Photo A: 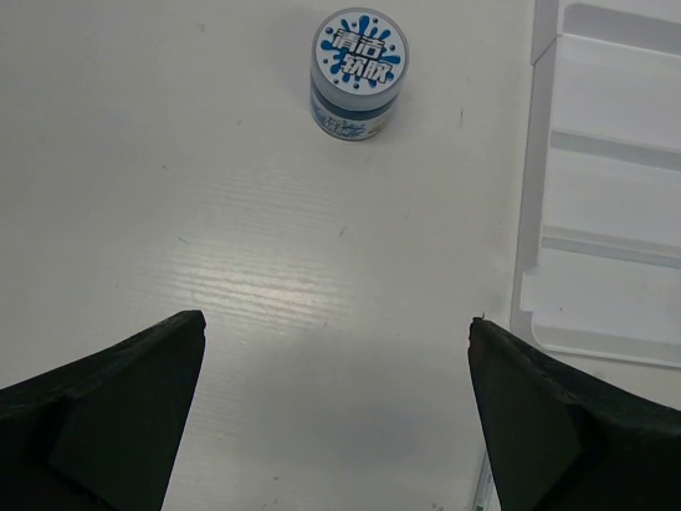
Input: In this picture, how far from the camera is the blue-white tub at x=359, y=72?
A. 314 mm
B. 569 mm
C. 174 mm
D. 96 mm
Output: A.
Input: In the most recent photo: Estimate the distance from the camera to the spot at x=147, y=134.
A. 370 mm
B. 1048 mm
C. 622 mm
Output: A.
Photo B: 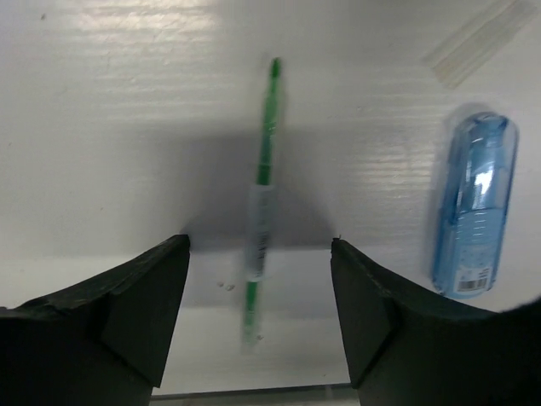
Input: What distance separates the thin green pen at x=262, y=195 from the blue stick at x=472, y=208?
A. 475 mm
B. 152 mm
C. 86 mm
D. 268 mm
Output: C.
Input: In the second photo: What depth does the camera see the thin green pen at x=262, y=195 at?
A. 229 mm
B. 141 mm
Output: B.
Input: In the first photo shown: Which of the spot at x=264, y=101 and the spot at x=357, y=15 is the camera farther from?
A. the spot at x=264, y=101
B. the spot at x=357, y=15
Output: A.
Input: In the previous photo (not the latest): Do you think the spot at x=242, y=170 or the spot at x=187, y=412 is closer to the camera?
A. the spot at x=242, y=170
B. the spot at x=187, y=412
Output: B.
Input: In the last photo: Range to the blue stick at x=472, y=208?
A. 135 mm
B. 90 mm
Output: A.
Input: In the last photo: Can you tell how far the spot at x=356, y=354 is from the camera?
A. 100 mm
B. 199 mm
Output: A.
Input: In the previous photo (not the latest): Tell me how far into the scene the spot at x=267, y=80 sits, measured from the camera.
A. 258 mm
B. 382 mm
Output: B.
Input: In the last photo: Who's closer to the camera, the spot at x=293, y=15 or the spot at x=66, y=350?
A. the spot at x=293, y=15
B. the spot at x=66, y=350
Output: B.
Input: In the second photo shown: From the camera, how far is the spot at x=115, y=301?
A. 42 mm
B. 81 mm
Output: B.
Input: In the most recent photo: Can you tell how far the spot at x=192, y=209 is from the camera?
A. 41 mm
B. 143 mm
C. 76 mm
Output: B.
